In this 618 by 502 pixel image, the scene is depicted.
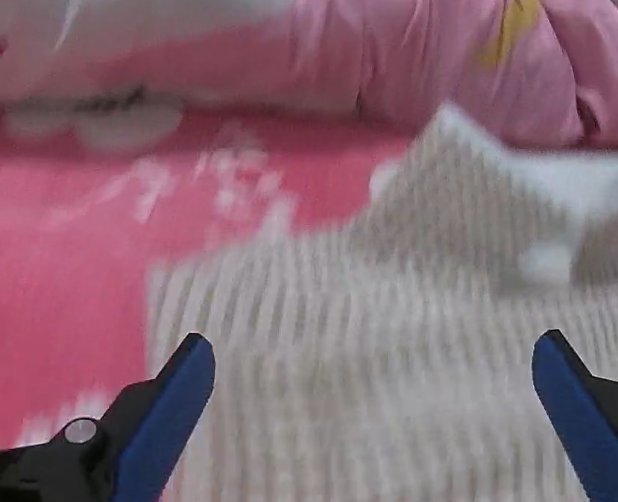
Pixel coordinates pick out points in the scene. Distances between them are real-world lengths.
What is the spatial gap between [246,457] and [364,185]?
0.256m

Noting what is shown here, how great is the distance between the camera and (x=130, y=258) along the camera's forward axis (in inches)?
11.79

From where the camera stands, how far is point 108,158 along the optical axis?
36.6cm

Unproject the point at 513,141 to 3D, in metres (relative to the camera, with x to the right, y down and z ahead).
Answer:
(0.219, -0.118, 0.450)

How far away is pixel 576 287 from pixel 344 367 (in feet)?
0.591

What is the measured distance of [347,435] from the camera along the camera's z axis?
212mm

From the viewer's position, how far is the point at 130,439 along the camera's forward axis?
75mm

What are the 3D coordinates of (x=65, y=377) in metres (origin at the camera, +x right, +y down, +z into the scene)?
(-0.143, 0.074, 0.233)

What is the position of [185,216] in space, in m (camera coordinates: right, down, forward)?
(-0.093, -0.025, 0.335)

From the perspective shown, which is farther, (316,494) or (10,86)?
(10,86)

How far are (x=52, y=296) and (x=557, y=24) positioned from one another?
52.5 centimetres

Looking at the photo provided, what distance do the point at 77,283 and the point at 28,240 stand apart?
2.51 inches

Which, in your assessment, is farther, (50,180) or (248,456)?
(50,180)

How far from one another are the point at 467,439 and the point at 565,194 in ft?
0.576

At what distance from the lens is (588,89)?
1.402ft

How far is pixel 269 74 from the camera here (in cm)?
35.8

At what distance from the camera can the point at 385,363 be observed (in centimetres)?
23.3

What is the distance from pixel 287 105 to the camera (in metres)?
0.412

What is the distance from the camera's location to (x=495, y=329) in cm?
25.1

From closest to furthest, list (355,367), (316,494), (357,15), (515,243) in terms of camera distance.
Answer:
1. (316,494)
2. (355,367)
3. (515,243)
4. (357,15)

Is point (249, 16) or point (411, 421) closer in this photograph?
point (411, 421)

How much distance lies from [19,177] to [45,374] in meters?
0.194

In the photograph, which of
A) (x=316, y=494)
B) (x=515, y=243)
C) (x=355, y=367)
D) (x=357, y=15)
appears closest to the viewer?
(x=316, y=494)
